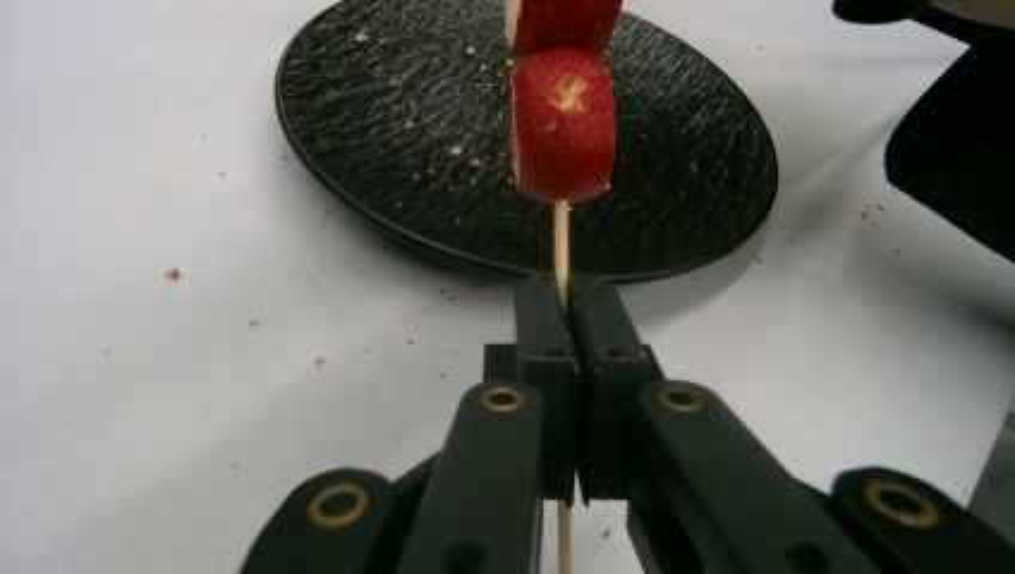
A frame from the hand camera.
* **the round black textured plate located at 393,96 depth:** 22 centimetres
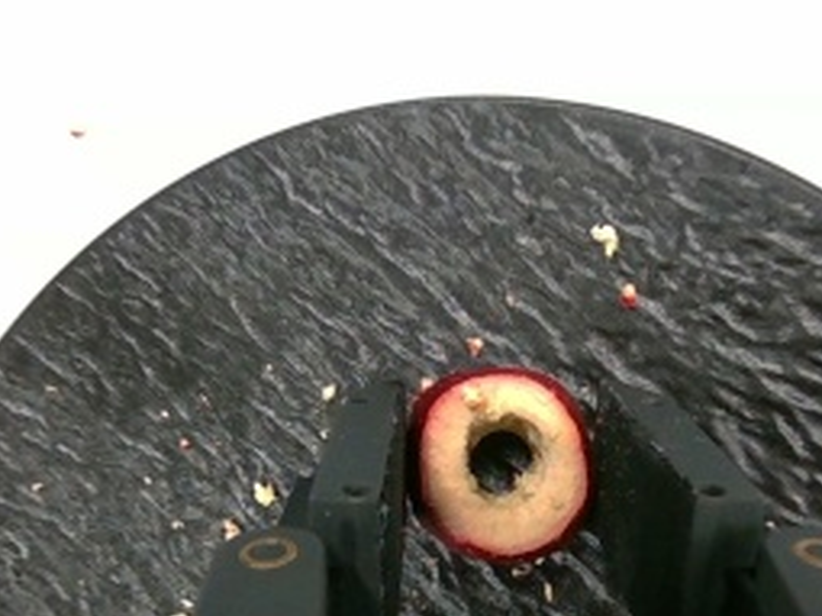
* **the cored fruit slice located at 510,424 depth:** 9 centimetres
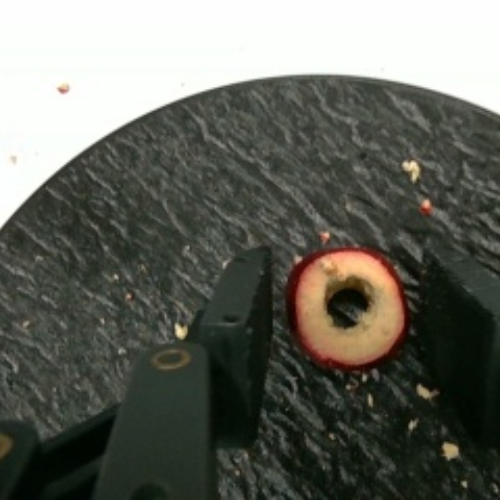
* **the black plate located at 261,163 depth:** 13 centimetres
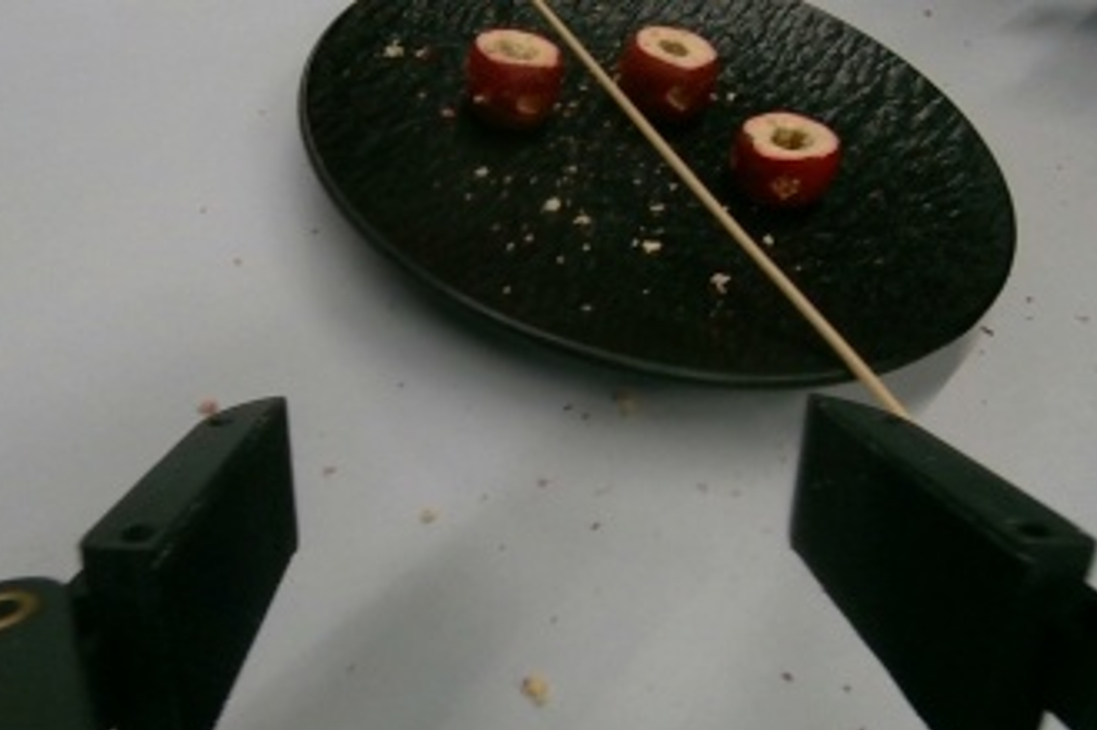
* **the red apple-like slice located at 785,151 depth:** 20 centimetres
